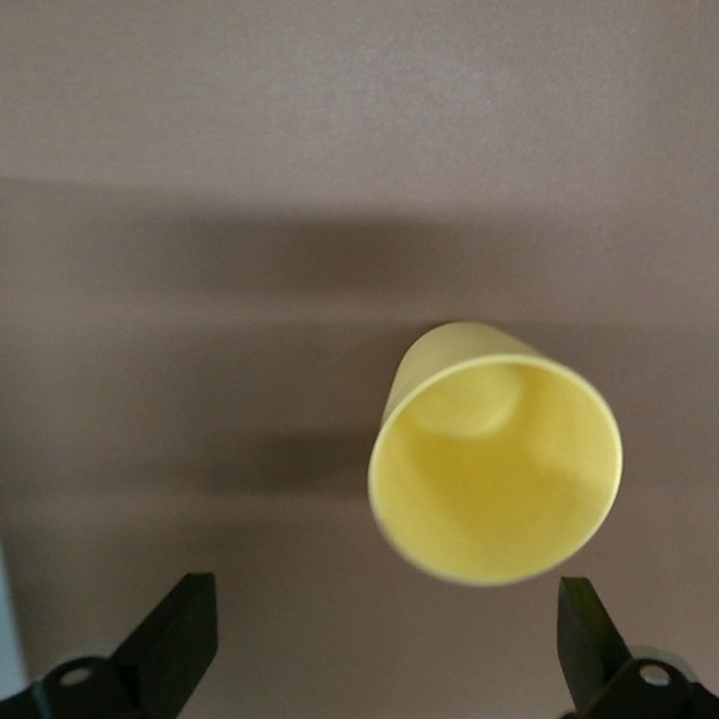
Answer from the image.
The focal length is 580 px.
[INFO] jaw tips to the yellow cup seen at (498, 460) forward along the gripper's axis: 3 in
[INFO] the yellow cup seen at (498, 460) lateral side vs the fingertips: right
